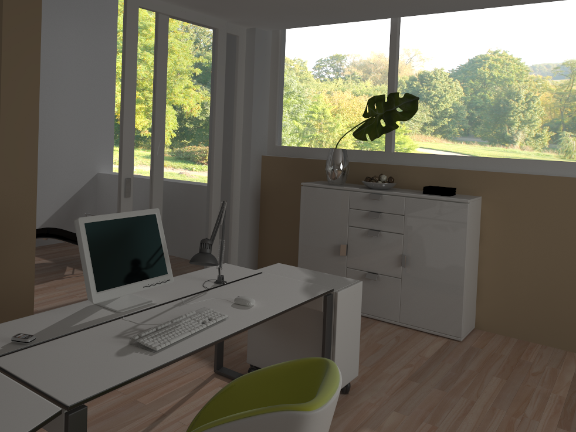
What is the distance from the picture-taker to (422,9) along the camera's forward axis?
4.14 meters

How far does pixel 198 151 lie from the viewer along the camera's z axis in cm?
483

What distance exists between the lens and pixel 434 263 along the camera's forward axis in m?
4.15

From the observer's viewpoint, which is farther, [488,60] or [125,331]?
[488,60]

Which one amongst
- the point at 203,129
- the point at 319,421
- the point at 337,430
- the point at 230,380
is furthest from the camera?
the point at 203,129

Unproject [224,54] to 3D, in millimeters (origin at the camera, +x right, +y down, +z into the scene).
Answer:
(-619, -1581, 4906)

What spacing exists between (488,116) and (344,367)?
7.99ft

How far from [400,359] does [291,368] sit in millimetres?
2170

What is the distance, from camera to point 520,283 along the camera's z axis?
4.16 metres

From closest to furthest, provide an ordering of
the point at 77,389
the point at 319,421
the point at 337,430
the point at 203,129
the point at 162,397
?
the point at 319,421 < the point at 77,389 < the point at 337,430 < the point at 162,397 < the point at 203,129

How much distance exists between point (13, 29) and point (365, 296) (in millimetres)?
3334

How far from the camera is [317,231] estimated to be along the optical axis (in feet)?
15.6

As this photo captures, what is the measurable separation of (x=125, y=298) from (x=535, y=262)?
3.09 m

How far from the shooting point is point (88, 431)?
2.75 meters

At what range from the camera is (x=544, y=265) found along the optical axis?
159 inches

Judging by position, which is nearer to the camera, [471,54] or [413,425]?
[413,425]

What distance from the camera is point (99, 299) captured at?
232 cm

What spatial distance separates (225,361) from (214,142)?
2.19 metres

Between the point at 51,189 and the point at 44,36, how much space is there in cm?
193

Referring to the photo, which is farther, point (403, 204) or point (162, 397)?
point (403, 204)

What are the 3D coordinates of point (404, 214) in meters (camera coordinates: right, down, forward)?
(0.95, -0.02, 4.24)

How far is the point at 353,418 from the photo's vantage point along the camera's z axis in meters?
2.98

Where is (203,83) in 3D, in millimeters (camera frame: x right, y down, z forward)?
(-795, -1246, 4755)
